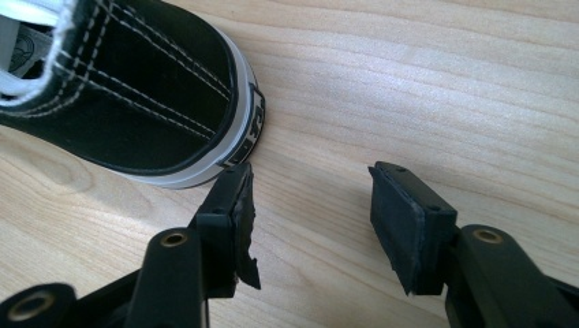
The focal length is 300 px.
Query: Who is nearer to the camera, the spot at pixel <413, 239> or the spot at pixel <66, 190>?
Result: spot at pixel <413, 239>
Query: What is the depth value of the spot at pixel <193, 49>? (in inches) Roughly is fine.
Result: 3
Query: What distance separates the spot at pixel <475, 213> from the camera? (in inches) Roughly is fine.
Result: 4
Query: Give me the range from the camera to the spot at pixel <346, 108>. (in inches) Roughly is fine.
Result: 5
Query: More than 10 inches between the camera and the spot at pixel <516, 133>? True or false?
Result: False
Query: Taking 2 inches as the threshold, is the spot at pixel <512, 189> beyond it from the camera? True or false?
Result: True
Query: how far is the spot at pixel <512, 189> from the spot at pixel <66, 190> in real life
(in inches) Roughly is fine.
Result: 8
